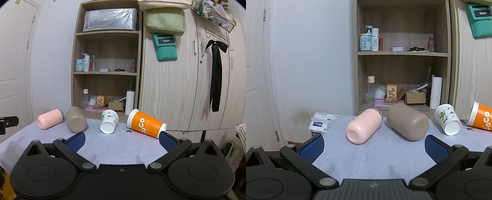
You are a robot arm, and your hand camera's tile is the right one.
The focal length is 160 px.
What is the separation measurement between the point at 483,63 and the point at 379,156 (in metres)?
0.691

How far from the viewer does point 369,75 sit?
3.472 feet

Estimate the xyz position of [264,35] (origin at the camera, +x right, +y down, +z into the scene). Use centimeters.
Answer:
(-89.1, -54.9, 104.6)

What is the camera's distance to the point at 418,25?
92.4 centimetres

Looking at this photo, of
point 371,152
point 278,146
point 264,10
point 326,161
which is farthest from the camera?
point 278,146

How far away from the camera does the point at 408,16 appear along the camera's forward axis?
3.010 feet

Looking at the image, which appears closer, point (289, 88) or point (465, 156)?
point (465, 156)

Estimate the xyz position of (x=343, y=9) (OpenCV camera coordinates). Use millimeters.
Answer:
(-196, -673, 1037)

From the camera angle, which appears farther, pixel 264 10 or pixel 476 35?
pixel 264 10

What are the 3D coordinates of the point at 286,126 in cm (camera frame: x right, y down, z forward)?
(-80.3, 25.9, 138.3)

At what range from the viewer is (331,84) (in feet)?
3.972

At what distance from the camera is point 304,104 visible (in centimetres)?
129.1

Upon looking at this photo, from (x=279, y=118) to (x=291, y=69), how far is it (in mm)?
494

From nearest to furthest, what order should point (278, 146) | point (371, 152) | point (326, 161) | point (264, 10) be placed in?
point (326, 161) → point (371, 152) → point (264, 10) → point (278, 146)

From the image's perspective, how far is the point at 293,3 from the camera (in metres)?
1.042

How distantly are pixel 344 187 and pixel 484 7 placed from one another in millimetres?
859

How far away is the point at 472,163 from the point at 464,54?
71.7 centimetres

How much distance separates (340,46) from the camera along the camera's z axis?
44.07 inches

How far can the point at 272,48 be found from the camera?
3.834 ft

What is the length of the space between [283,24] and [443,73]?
1.291 metres

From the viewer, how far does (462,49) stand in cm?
62.4

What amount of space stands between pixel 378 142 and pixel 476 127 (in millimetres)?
324

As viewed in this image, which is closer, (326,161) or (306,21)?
(326,161)
